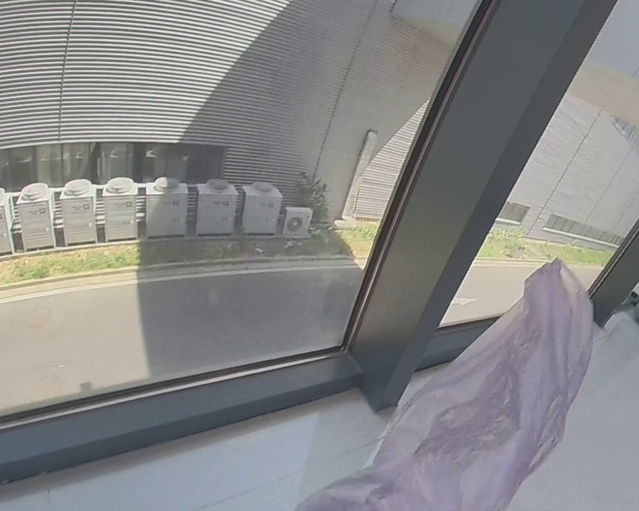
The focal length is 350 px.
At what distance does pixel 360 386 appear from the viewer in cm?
73.8

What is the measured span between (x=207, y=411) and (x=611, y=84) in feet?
3.855

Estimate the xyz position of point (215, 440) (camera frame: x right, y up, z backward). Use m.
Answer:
(-0.204, -0.312, -0.588)

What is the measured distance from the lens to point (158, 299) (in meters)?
0.557

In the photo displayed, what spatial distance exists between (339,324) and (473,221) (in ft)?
1.218

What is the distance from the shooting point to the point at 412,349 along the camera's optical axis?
0.608 m

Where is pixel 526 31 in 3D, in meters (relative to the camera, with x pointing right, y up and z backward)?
(0.243, 0.319, -0.390)

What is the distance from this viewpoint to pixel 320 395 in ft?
2.290

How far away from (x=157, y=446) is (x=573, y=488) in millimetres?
902

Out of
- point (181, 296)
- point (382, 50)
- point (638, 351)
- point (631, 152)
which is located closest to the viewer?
point (382, 50)

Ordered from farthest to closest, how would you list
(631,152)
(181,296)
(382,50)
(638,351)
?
(638,351) > (631,152) > (181,296) > (382,50)

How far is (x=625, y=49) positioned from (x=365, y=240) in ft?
2.691

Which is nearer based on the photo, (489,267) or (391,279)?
(391,279)

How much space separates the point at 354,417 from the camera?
67.9 cm

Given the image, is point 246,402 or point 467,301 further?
point 467,301

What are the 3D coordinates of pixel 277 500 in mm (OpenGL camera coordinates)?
(-96, -390, -506)

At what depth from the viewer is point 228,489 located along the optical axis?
0.512m

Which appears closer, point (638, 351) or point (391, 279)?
point (391, 279)

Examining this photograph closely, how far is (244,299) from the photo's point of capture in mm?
623

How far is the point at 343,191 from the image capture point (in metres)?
0.593

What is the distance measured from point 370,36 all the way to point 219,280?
0.420 meters

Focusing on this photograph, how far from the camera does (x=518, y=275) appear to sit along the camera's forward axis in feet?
3.211

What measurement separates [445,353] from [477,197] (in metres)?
0.549
